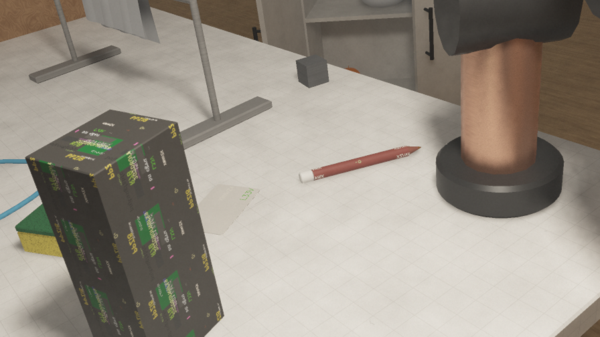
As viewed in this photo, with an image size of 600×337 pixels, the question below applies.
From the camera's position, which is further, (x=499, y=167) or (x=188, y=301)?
(x=499, y=167)

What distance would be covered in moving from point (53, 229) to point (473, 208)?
36.8 centimetres

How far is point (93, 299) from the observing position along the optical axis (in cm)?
48.3

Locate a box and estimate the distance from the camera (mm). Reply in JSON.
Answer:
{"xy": [129, 227], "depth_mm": 433}

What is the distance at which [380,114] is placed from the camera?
83.5cm

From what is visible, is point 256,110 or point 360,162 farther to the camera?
point 256,110

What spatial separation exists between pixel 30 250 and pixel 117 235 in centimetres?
27.9

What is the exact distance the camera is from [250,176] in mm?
738

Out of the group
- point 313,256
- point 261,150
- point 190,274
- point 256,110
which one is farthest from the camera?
point 256,110

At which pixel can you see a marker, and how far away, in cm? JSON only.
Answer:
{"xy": [356, 163], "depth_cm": 71.5}

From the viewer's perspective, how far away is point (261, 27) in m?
1.654

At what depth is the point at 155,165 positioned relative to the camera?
443mm

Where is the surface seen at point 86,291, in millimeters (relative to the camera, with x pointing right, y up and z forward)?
(-157, -91, 483)

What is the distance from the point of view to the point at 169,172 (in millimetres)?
456

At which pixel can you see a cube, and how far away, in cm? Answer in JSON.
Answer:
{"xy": [312, 71], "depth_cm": 92.9}

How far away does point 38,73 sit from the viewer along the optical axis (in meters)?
1.110

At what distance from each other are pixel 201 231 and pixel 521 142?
302 mm

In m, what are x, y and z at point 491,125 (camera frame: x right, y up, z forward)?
(0.172, 0.039, 0.590)

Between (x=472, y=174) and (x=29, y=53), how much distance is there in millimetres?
958

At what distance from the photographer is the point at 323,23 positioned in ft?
6.911
